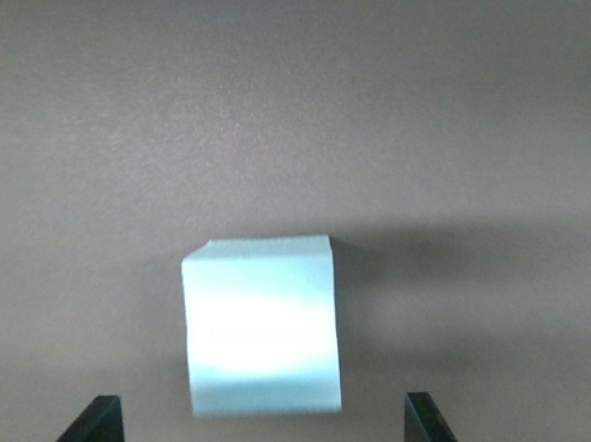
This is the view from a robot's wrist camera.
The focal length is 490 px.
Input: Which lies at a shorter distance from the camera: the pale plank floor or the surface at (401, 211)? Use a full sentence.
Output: I don't see the pale plank floor anywhere in the frame.
